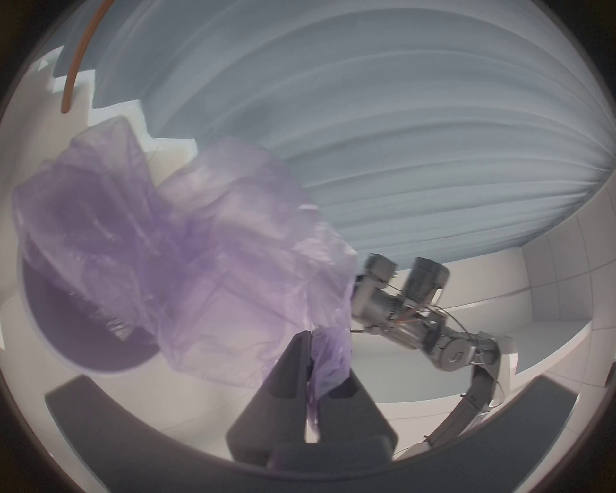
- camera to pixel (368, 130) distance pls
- 40.2 cm from the camera.
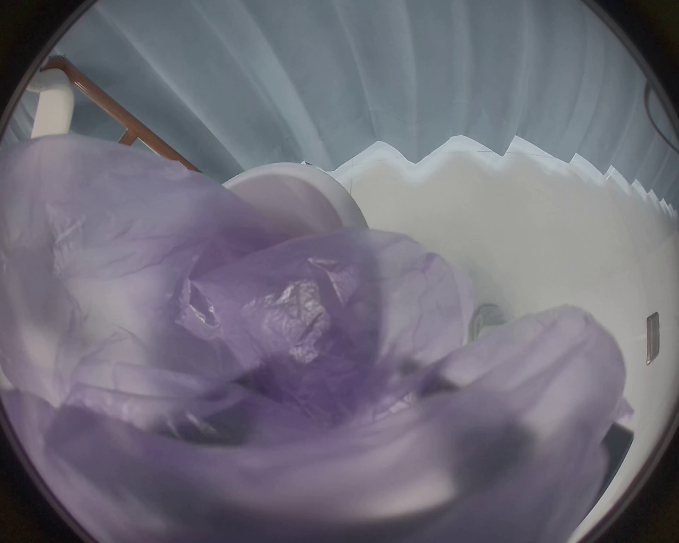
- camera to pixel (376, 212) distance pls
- 36.6 cm from the camera.
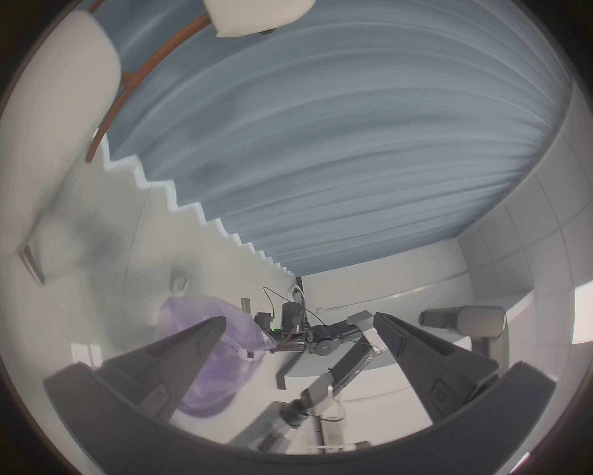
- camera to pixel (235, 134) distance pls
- 45.6 cm from the camera.
